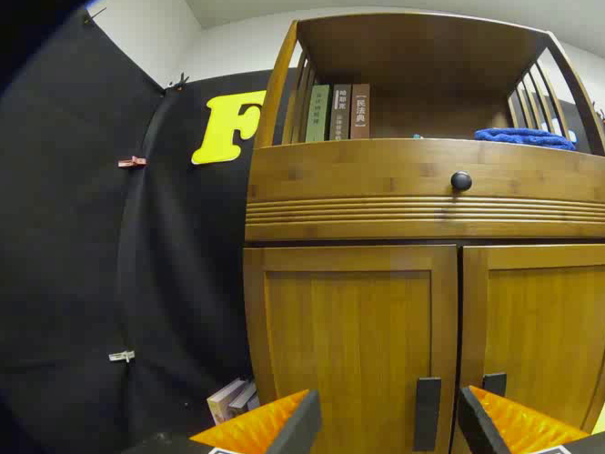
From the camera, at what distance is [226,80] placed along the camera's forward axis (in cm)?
103.0

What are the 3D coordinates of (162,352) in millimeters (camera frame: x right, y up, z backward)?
(-504, -437, -815)

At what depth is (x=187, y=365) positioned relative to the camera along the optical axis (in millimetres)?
821

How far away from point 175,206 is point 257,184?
24.91 inches

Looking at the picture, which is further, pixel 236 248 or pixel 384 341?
pixel 236 248

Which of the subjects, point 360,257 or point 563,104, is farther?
point 563,104

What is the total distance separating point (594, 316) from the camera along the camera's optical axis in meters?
0.229

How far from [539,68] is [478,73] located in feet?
0.602

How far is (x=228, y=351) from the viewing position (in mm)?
811

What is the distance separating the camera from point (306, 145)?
15.55 inches

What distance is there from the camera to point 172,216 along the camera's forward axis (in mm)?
909

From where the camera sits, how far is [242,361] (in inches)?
31.49

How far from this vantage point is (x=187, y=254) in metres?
0.877

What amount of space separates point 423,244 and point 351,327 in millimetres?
147

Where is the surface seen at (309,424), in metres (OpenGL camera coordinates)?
(-0.005, -0.111, -0.116)

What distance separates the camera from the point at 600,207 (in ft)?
0.808

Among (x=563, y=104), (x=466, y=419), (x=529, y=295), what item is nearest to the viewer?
(x=466, y=419)

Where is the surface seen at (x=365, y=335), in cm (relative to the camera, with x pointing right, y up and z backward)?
(7.2, -15.1, -32.9)

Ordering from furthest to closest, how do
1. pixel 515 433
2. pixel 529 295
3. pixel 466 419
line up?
pixel 529 295
pixel 466 419
pixel 515 433

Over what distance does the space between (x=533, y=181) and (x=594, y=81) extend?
1320 millimetres

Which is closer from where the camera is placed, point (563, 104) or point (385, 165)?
point (385, 165)

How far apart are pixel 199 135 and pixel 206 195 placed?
272mm

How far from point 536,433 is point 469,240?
293mm
